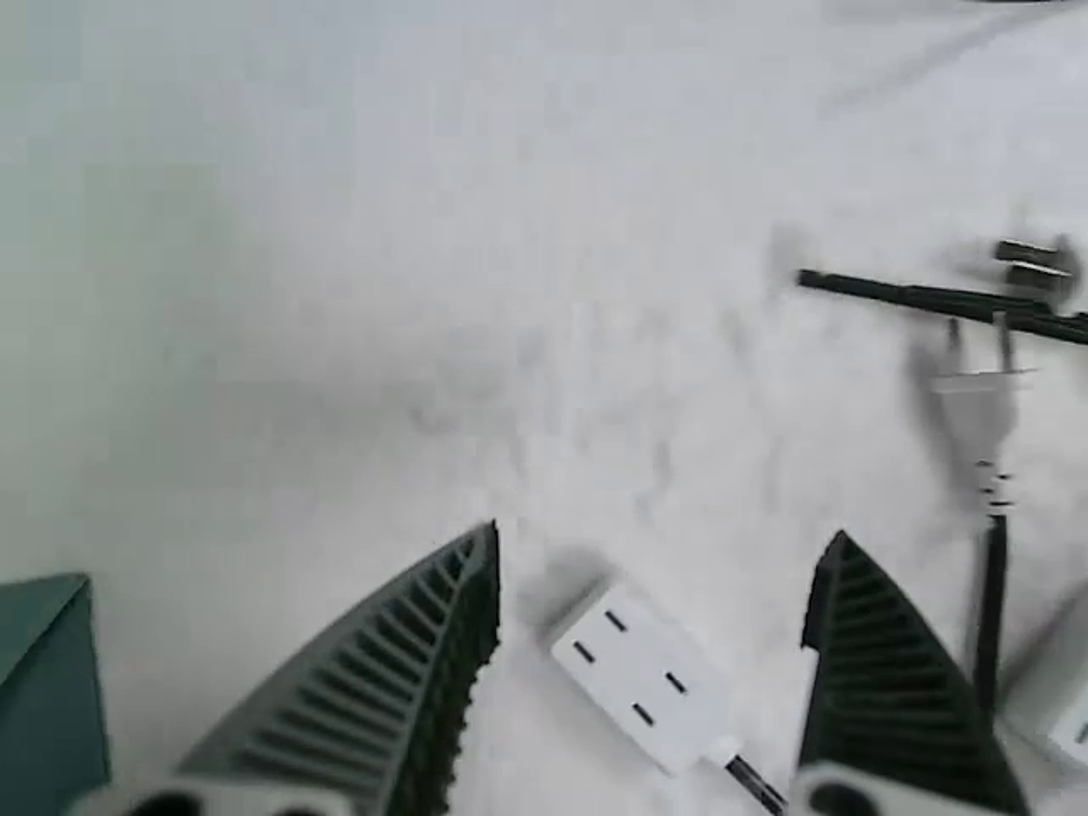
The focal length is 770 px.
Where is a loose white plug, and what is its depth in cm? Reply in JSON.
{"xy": [983, 400], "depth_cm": 21.6}
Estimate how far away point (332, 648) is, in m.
0.096
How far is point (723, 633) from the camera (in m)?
0.219
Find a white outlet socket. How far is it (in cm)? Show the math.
Location: (646, 680)
Edge pixels: (579, 607), (730, 758)
Apparent size = √((730 − 579)² + (758 − 607)²) = 214 px
True size ≈ 5.8 cm
Depth = focal length × true size / apparent size = 770 × 5.8 / 214 = 20.9 cm
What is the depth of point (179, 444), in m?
0.251
